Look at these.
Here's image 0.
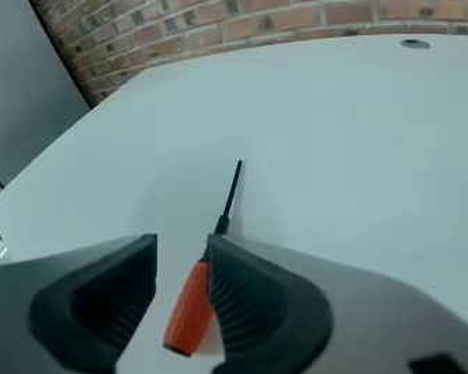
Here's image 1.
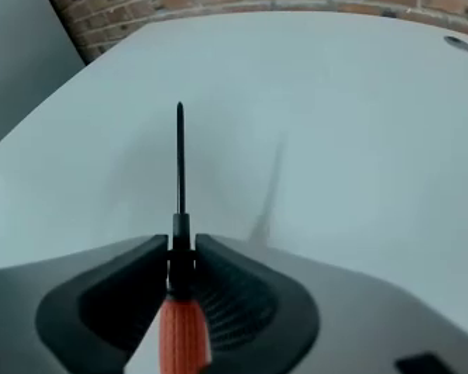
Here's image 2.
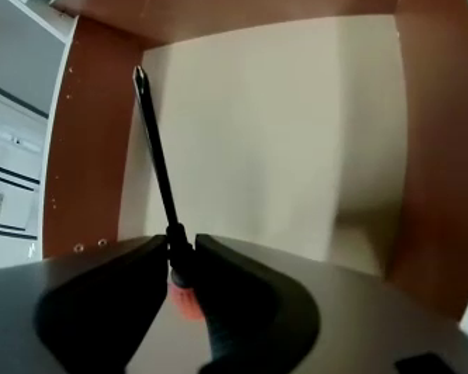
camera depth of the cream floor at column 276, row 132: 16.3 cm.
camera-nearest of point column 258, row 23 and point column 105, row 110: Point column 258, row 23.
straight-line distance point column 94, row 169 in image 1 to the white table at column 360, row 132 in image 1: 27.0 cm.
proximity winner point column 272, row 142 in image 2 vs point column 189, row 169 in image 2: Point column 272, row 142 in image 2.
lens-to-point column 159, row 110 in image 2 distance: 19.8 cm.
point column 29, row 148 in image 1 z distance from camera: 22.9 cm.
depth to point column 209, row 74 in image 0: 41.9 cm.
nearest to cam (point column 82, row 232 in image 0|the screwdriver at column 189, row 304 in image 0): The screwdriver at column 189, row 304 in image 0.
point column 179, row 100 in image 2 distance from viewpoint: 19.0 cm.
